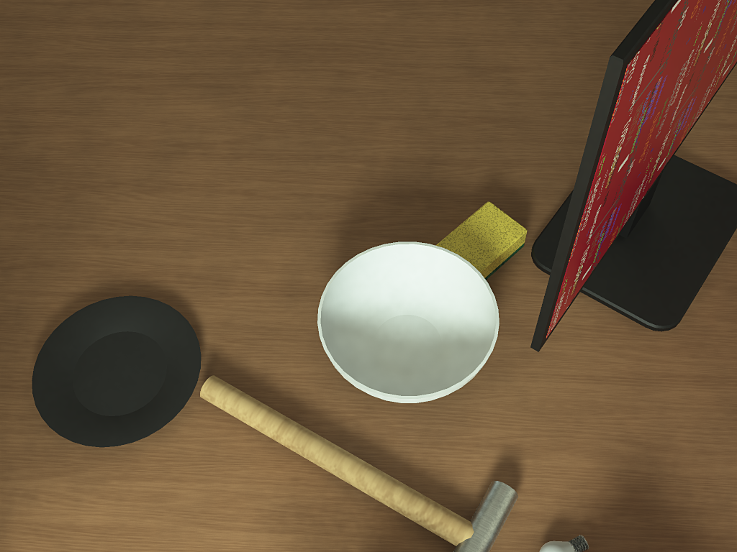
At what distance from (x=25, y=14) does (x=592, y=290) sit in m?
0.823

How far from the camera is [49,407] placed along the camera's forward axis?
858 millimetres

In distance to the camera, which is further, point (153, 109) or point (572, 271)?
point (153, 109)

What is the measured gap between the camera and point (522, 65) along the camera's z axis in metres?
1.108

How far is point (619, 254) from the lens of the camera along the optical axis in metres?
0.941

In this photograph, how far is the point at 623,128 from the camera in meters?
0.558

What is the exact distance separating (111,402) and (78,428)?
4.0 centimetres

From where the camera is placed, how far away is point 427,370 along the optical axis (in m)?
0.879

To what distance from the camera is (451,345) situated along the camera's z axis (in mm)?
891

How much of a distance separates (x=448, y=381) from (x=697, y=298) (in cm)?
28.2

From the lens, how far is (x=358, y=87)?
109.5cm

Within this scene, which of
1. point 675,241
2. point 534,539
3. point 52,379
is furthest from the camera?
point 675,241

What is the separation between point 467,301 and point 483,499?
0.201m

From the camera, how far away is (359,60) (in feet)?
3.675

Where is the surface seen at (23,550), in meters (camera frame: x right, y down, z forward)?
(-0.310, 0.248, 0.797)

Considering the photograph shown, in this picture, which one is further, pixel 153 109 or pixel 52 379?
pixel 153 109

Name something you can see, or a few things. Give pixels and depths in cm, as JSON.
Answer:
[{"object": "plate", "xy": [116, 371], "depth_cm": 88.7}, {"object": "monitor", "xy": [628, 163], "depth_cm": 64.4}]

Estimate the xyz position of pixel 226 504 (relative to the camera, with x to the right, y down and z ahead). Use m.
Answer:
(-0.131, 0.210, 0.816)
